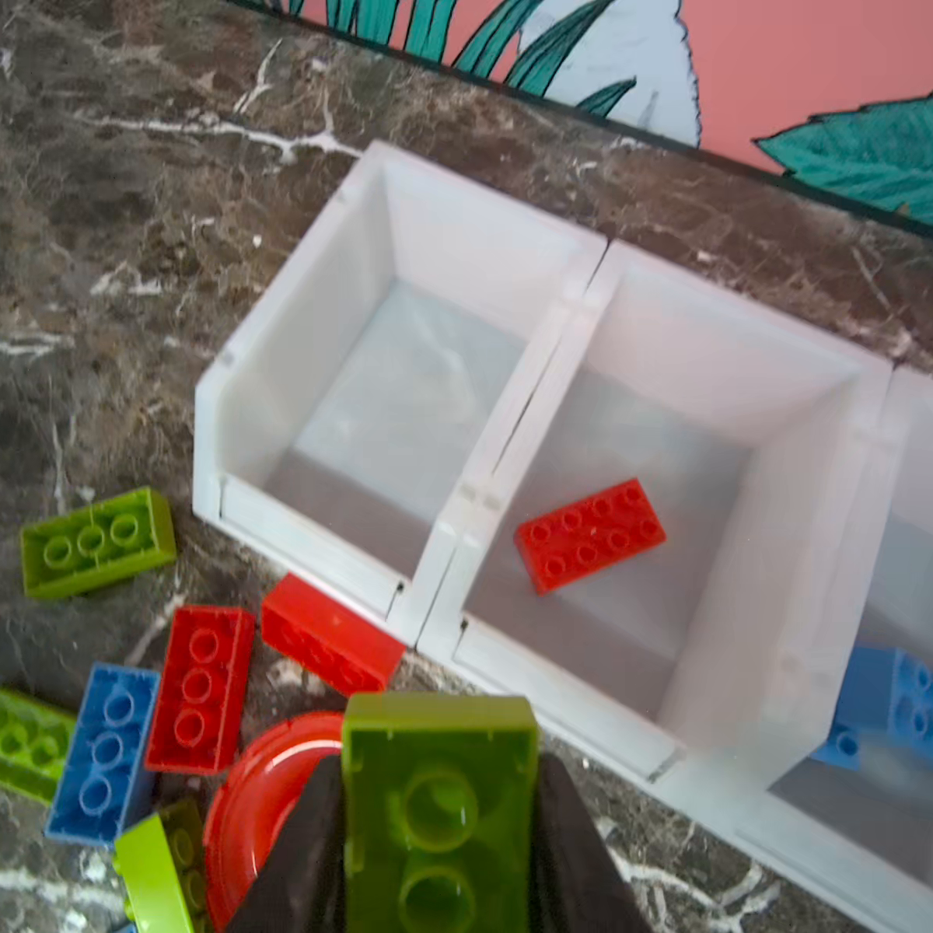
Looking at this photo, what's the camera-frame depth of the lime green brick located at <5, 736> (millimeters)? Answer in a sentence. From where the picture was taken, the lime green brick located at <5, 736> is about 237mm away.
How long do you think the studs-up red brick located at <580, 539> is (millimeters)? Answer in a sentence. Taking its longest dimension, the studs-up red brick located at <580, 539> measures about 66mm.
